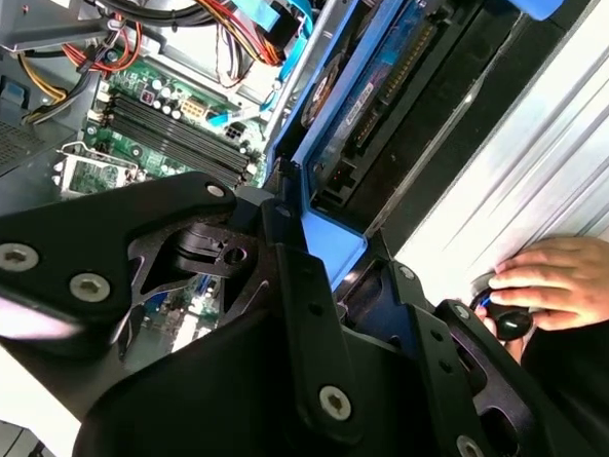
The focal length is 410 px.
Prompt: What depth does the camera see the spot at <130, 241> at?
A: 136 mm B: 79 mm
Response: B

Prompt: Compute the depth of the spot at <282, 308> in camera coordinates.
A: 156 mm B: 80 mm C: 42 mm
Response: B

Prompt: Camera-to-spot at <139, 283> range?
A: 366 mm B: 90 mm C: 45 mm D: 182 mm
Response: B

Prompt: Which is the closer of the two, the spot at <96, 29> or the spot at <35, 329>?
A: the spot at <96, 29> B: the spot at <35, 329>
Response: B

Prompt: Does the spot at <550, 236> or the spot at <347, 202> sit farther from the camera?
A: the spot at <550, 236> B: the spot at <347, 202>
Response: A

